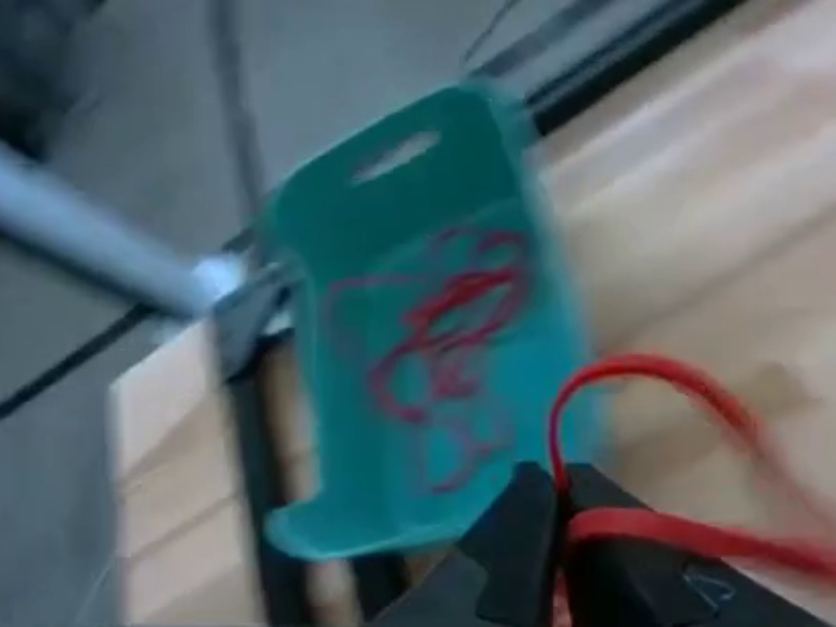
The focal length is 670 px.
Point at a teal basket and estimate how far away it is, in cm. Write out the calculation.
Position in the image: (425, 175)
Endpoints: (296, 322), (581, 320)
Apparent size = √((581 - 296)² + (322 - 320)²) = 285 px
Actual size ≈ 14.7 cm
Distance = focal length · actual size / apparent size = 670 · 14.7 / 285 = 34.6 cm
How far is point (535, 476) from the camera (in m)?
0.102
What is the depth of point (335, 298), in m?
0.365
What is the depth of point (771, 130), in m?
0.322
